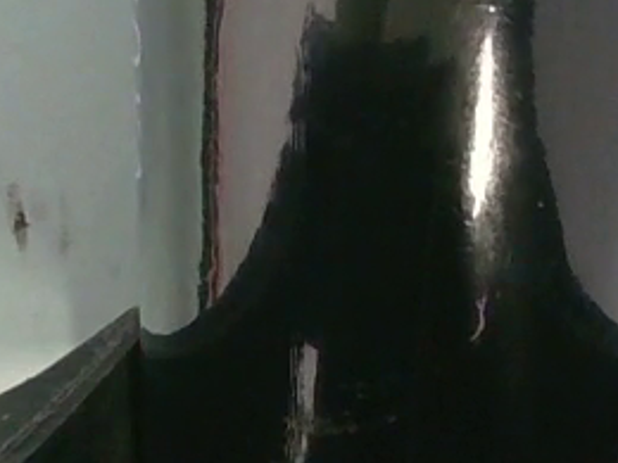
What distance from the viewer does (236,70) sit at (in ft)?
0.292

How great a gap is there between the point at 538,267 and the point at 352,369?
0.021 m

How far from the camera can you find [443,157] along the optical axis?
0.281 ft

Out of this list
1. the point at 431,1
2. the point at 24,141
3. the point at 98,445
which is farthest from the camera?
the point at 24,141

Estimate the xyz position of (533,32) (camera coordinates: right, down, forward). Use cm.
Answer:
(2.0, -1.8, 8.3)

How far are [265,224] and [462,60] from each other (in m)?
0.025

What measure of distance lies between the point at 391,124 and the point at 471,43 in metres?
0.010

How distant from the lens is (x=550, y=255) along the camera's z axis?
9.2cm

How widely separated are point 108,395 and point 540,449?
0.162 feet

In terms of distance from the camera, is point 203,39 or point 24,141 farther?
point 24,141

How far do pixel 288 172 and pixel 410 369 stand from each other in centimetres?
2.3

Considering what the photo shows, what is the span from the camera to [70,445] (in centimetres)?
9.7

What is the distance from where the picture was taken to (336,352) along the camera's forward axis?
0.093 meters

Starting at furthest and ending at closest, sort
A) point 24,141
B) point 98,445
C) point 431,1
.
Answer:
point 24,141 → point 98,445 → point 431,1

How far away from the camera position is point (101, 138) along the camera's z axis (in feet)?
0.507

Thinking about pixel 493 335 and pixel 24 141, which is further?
pixel 24 141

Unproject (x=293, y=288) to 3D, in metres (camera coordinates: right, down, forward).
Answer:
(-0.002, 0.005, 0.093)

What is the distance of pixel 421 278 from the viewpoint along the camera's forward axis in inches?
3.54

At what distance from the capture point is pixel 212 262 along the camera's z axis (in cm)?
9.7

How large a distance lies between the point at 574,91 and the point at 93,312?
0.105m

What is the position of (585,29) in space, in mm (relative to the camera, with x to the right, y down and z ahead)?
(25, -19, 84)

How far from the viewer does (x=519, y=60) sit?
0.083 meters
